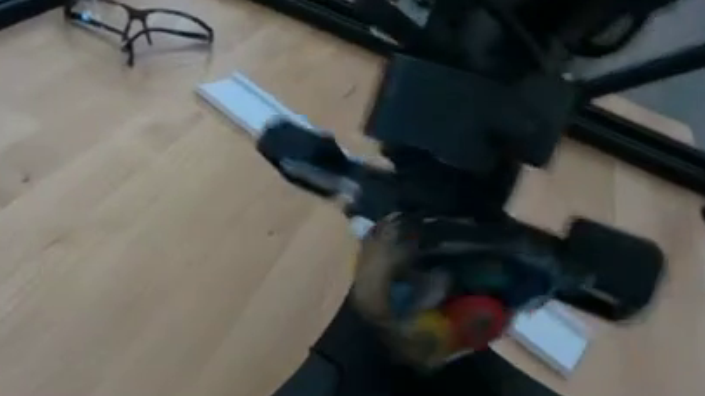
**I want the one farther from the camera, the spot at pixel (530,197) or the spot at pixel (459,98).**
spot at pixel (530,197)

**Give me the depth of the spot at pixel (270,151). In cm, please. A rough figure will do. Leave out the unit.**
27

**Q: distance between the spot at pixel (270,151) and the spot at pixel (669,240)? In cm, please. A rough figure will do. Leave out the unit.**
46

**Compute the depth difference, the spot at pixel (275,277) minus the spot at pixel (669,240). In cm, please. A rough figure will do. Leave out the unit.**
-18

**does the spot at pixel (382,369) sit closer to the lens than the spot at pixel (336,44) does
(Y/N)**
Y

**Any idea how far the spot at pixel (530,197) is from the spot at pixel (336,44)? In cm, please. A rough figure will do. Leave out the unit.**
30

